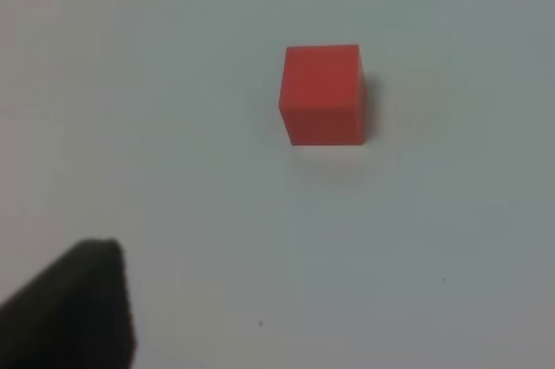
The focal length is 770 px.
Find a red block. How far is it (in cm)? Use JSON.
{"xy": [324, 82], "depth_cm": 39.9}
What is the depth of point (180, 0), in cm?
50.9
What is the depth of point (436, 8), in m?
0.478
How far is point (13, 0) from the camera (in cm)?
52.7
